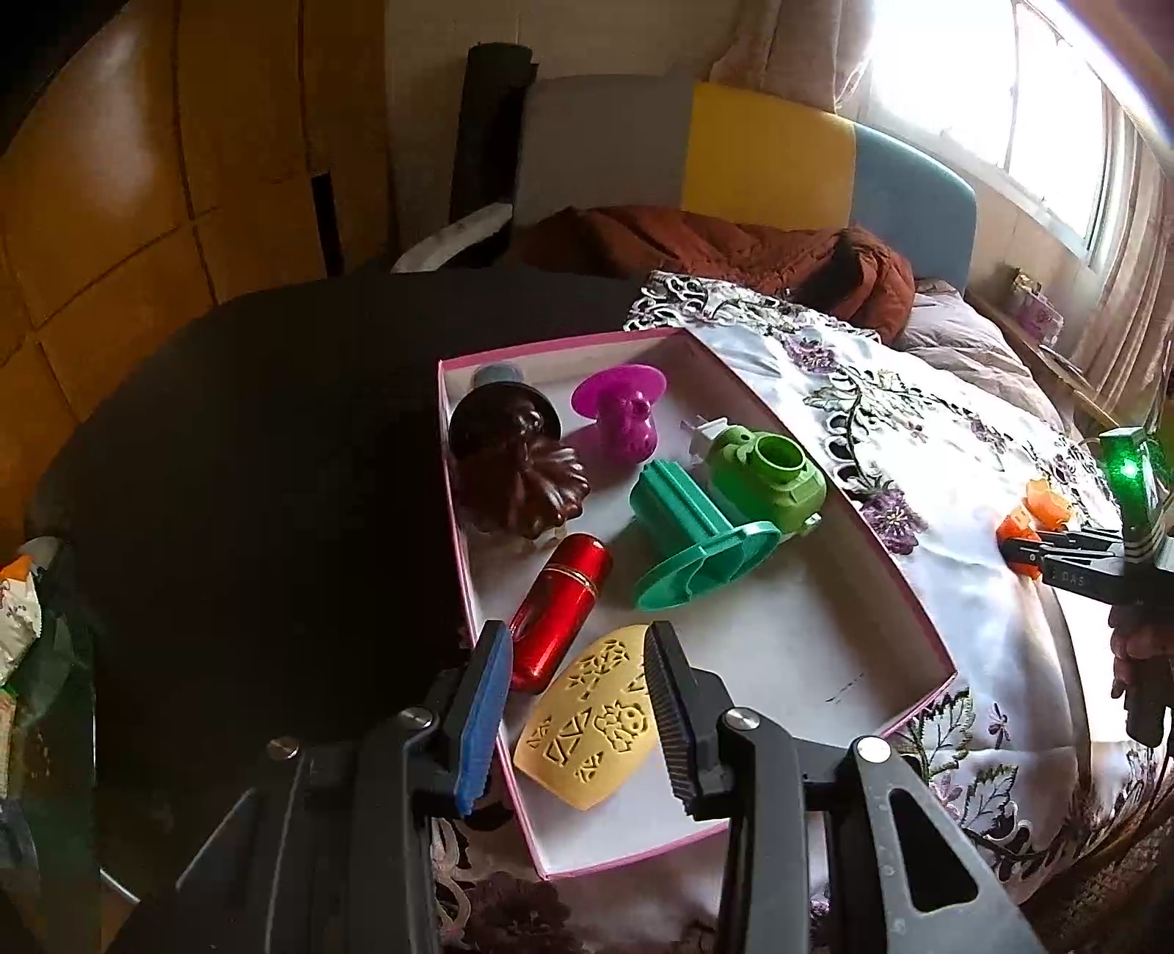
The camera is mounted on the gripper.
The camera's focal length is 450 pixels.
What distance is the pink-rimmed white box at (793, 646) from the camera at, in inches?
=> 7.1 in.
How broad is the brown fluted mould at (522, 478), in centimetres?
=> 6.3 cm.
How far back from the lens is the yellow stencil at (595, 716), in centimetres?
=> 13.7 cm.
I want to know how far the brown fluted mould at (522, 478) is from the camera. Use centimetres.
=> 19.8 cm.
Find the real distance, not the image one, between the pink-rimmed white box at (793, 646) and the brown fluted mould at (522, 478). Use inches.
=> 5.7 in.
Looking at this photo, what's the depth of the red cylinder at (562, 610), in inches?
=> 6.8 in.
